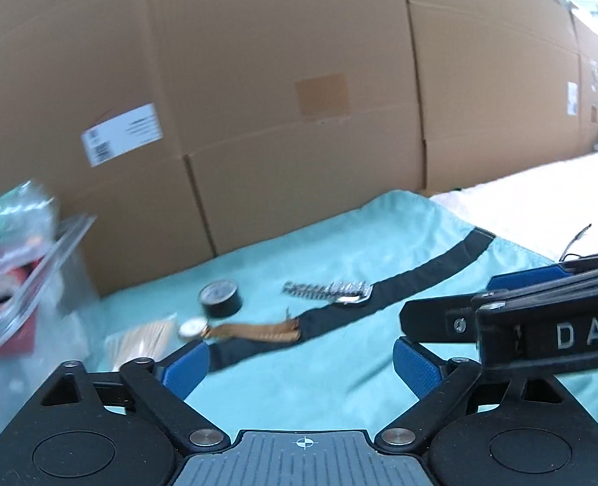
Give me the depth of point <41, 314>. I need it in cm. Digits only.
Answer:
16.9
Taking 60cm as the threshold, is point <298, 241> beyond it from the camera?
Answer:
No
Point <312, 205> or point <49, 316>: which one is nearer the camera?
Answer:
point <49, 316>
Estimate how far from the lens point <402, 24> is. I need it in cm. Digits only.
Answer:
36.6
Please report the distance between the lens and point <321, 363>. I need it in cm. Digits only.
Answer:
22.1
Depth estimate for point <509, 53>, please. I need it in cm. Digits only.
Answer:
45.0
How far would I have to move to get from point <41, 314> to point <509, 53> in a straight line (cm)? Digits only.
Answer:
76.3
